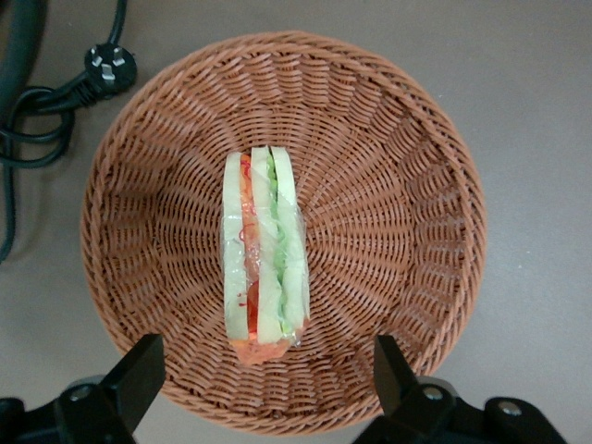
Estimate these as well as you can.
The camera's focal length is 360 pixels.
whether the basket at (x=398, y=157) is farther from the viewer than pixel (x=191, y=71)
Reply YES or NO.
YES
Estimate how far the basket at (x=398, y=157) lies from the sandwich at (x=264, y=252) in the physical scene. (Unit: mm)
140 mm
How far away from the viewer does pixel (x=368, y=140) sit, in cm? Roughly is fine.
29 cm
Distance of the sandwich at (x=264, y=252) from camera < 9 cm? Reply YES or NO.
NO
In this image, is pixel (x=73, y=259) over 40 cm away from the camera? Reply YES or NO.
NO
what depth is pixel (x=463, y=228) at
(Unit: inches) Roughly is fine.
10 in
